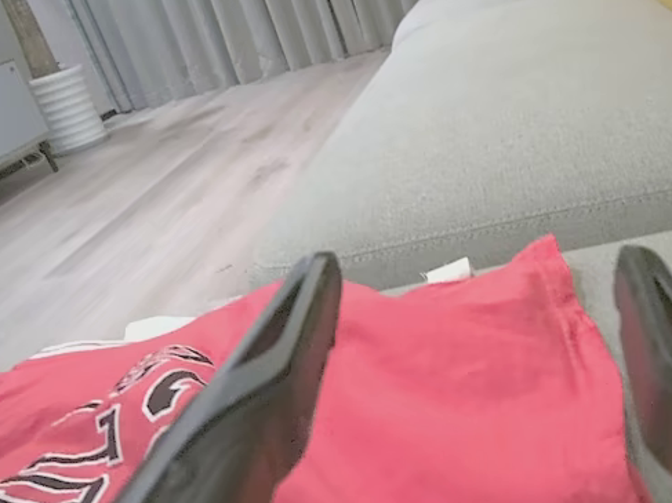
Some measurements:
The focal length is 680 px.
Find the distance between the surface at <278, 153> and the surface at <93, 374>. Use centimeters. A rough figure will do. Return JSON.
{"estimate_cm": 191}
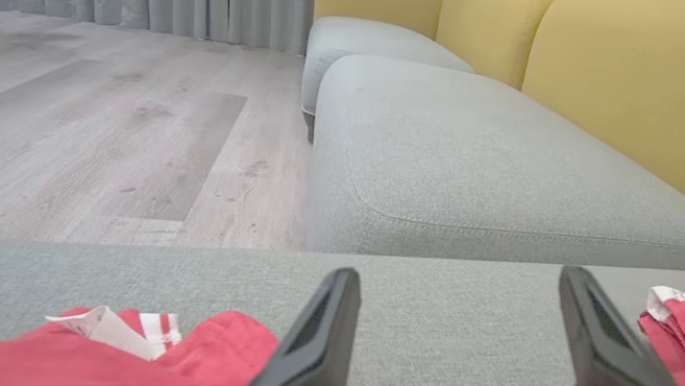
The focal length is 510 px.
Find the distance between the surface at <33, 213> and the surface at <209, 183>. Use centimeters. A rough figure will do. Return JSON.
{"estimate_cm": 37}
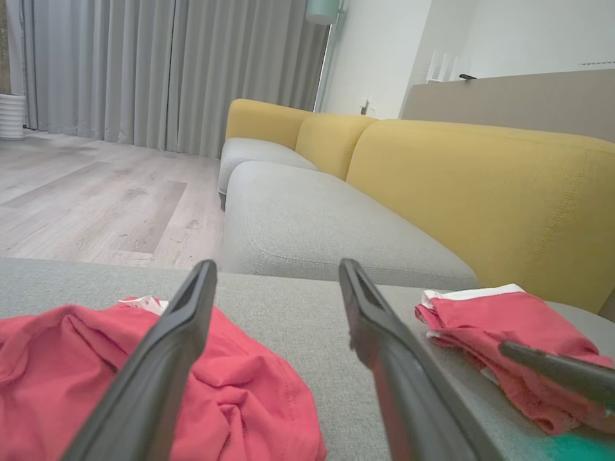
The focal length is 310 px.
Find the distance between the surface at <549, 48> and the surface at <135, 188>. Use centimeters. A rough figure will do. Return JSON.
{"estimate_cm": 214}
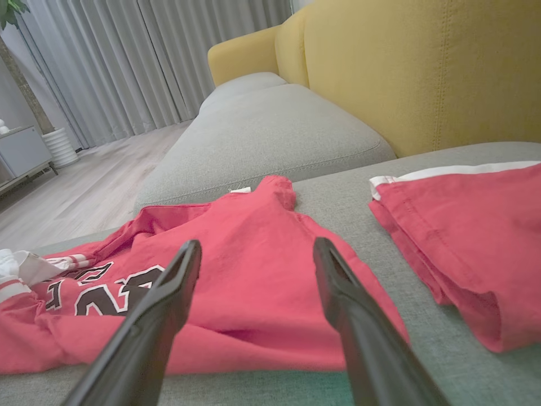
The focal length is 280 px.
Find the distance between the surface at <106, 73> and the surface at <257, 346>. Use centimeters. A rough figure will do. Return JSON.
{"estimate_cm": 396}
